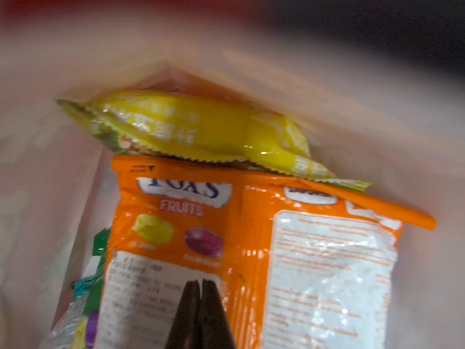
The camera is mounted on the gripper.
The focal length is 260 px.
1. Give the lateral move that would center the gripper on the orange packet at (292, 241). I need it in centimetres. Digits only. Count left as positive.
-4.5
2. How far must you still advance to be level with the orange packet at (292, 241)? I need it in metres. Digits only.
0.034
